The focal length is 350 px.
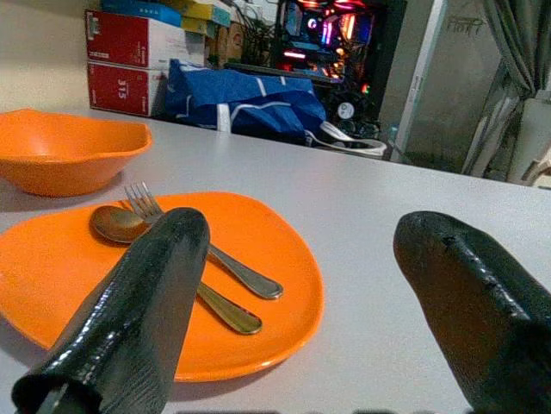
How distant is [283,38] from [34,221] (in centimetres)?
110.3

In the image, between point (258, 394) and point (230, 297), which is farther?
point (230, 297)

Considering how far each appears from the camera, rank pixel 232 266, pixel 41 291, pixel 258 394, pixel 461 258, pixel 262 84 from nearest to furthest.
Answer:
pixel 461 258, pixel 258 394, pixel 41 291, pixel 232 266, pixel 262 84

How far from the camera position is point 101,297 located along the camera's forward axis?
6.2 centimetres

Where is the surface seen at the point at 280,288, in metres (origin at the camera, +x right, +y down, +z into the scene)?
(0.004, 0.058, 0.246)

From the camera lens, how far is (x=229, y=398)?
16.9 cm

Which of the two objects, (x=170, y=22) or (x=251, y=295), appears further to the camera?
(x=170, y=22)

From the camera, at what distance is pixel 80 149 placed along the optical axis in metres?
0.43

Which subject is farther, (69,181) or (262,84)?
(262,84)

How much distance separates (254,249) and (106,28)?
71.1 cm

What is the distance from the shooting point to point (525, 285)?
0.06 meters

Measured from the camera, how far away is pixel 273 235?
311 mm

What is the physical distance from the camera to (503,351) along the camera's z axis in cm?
6.2

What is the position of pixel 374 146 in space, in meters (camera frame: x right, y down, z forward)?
(0.231, -0.137, 0.809)

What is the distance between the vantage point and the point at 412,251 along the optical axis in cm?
9.4

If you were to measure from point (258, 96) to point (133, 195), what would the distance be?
0.45 m

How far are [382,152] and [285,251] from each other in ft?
1.87

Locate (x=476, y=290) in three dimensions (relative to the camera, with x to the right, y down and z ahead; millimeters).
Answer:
(40, 17, 68)

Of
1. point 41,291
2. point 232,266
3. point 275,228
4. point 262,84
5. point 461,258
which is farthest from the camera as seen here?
point 262,84

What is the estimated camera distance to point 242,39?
3.912ft

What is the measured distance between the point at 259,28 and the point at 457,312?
1.35m

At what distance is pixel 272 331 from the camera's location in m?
0.21

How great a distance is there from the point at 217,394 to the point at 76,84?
31.47 inches
